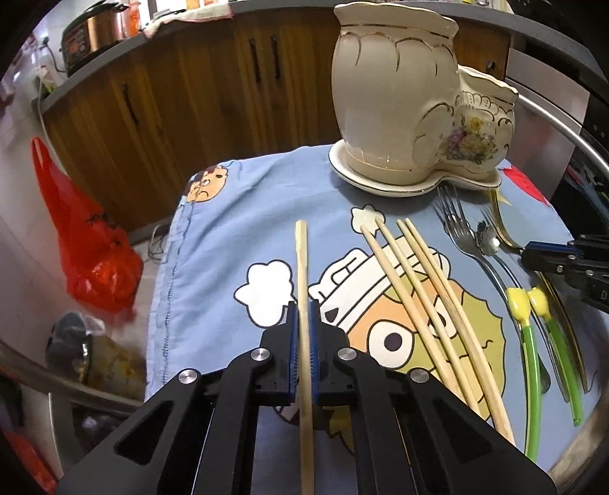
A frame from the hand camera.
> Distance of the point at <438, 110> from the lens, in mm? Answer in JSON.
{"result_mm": 107}
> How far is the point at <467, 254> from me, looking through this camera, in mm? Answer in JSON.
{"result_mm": 145}
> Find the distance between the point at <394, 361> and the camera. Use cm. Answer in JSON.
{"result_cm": 10.8}
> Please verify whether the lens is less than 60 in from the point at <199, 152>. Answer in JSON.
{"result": true}
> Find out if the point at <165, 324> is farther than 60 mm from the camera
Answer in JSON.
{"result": true}
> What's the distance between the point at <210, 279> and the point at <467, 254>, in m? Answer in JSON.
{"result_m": 0.183}
